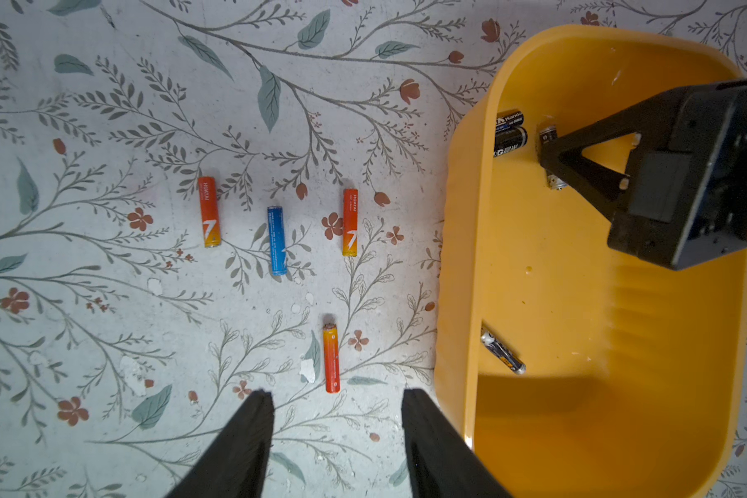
Gripper-frame vertical error to the black battery at (547, 135)? -> Up 2.5 in.
distance left right from fingers to the blue battery at (277, 240)? -> Left 1.8 in.
so is the black battery at (547, 135) left of the tool tip or what -> Nope.
Along the direction of approach, how far does the black battery at (547, 135) lie ahead of the tips? -> 6.0 in.
